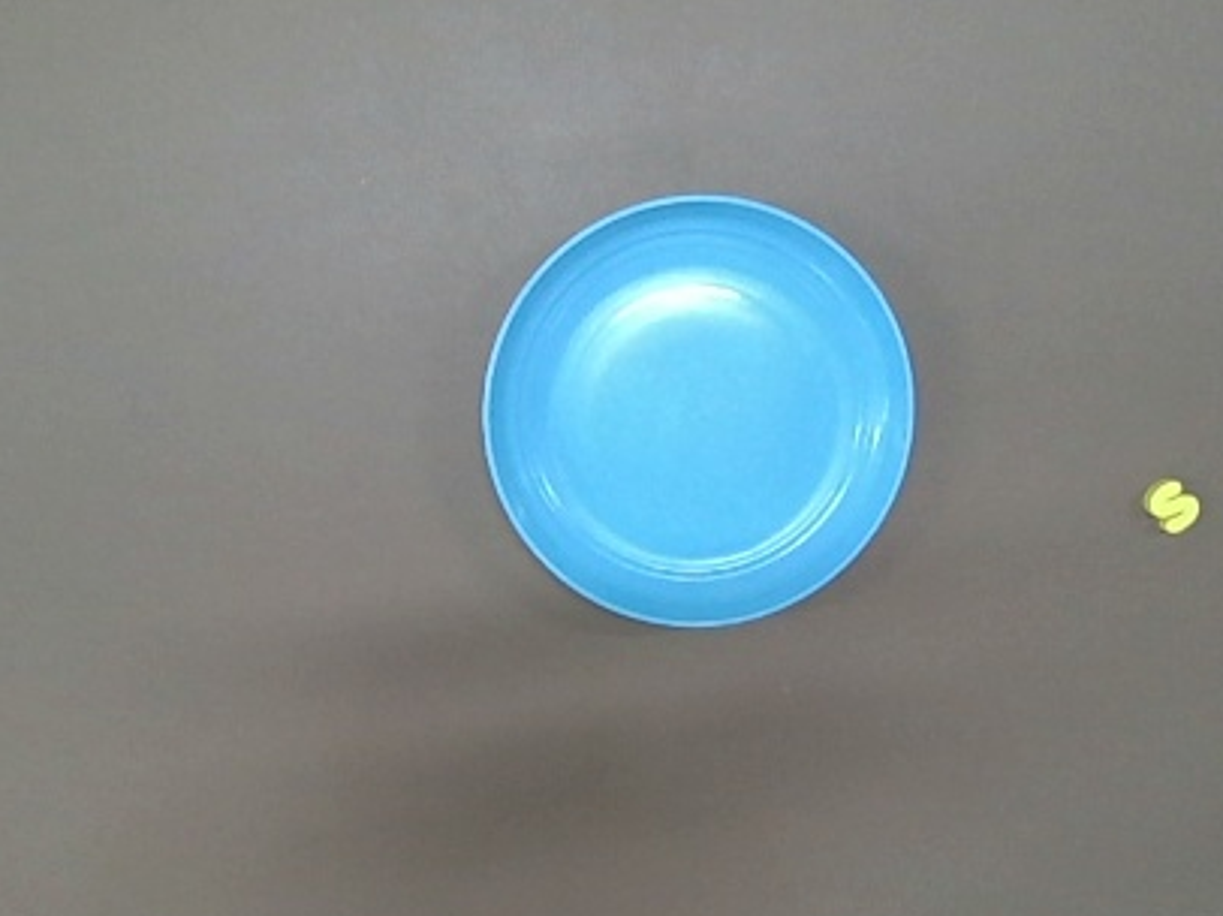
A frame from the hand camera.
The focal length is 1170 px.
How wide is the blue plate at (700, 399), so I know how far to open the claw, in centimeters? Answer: I'd put it at 19.6 centimeters.
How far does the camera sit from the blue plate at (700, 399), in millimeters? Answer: About 553 millimeters.
